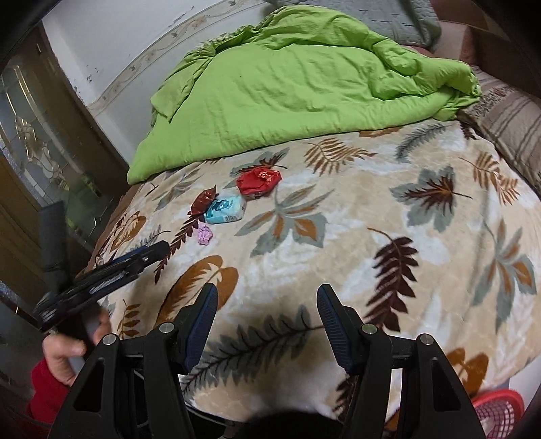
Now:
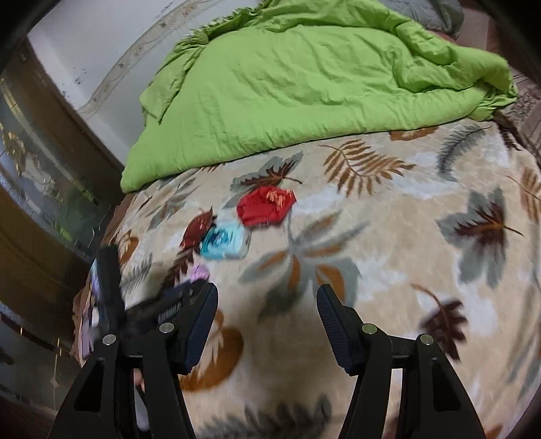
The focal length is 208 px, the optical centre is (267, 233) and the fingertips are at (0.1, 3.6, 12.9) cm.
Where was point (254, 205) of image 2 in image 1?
[249, 180]
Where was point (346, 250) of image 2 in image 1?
[317, 208]
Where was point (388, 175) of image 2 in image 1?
[351, 159]
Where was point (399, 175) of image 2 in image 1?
[361, 159]
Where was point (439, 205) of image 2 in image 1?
[393, 178]
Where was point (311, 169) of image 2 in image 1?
[295, 158]
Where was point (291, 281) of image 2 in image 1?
[276, 230]
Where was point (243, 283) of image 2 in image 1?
[239, 236]
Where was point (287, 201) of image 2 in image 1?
[275, 178]
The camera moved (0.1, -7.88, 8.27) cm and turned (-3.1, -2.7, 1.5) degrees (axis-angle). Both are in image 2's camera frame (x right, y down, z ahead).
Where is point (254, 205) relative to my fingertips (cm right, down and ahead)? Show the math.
Match in image 1: (249, 180)
Lens distortion: small
With the camera's turn undone = (249, 180) rotated by (3.1, 2.7, -1.5) degrees = (257, 168)
Shift in y = 168 - 205 = -37 px
Pixels from centre = 168 - 233 = -65 px
Depth = (focal length · move down - pixels from centre · move ahead) / shift = (208 · (-7.88) - (-65) · 8.27) / (-37) = (-1639.04 - (-537.55)) / (-37) = -1101.49 / (-37) = 29.8 cm
Right of the camera = (x - centre x) · depth / focal length = (254 - 267) · 29.8 / 208 = -1.9 cm
Down from the camera = (y - centre y) · depth / focal length = (205 - 233) · 29.8 / 208 = -4.0 cm
Offset = (right, down, depth) - fingertips = (-1.9, -4.0, 29.8) - (0.1, 3.6, 12.9) = (-2.0, -7.6, 16.9) cm
Between the fingers? no
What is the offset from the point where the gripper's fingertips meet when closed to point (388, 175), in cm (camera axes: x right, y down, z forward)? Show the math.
Match in image 1: (351, 159)
Lens distortion: too large to triangulate
Estimated depth ≈ 24.2 cm
Right of the camera ≈ 16.6 cm
Down from the camera ≈ -7.9 cm
Offset = (right, down, depth) - fingertips = (16.6, -7.9, 24.2) - (0.1, 3.6, 12.9) = (16.5, -11.5, 11.3) cm
Between the fingers? no
